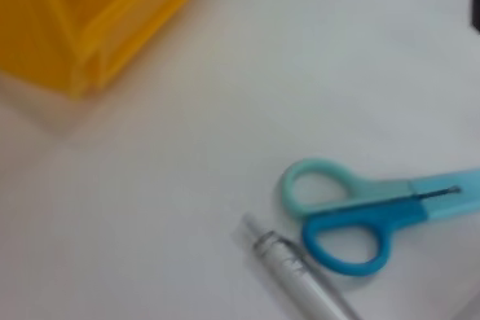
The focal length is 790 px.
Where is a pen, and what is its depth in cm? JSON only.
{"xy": [308, 288], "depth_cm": 29.0}
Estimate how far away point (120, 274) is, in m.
0.296
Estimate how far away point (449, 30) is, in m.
0.399
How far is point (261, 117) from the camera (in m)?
0.351
